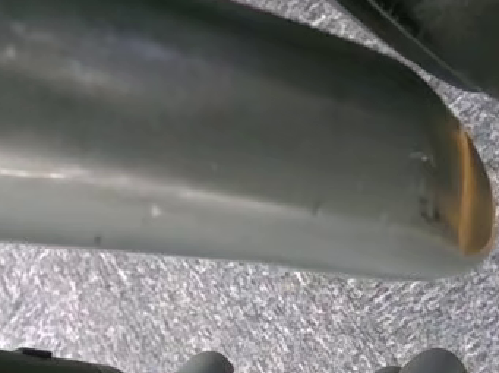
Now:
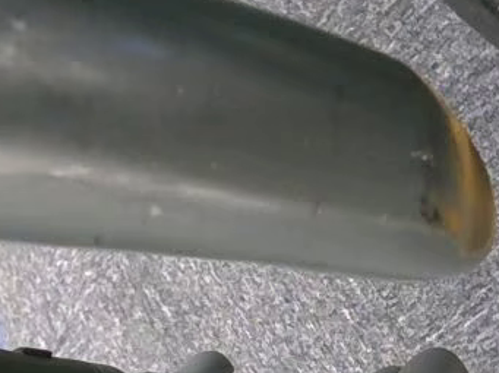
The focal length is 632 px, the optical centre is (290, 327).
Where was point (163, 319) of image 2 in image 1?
[118, 283]
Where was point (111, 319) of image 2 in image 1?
[66, 283]
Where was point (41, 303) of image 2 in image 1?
out of view
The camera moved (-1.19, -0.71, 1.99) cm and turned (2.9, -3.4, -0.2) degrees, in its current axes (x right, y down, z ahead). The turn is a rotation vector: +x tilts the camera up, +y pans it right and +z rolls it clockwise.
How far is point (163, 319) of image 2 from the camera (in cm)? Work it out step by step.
Same point in image 1: (118, 283)
Lens distortion: small
With the camera's turn undone = (118, 283) rotated by (-2.9, 3.4, 0.2) degrees = (158, 315)
Disparity in x = 158 - 163 = -5 px, too small to triangulate
Depth by eye ~ 101.7 cm
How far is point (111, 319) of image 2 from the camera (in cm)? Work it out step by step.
Same point in image 1: (66, 283)
Lens distortion: small
With the camera's turn undone = (66, 283) rotated by (-2.9, 3.4, 0.2) degrees = (108, 315)
Disparity in y = 315 - 319 = -4 px, too small to triangulate
Depth by eye ~ 110.0 cm
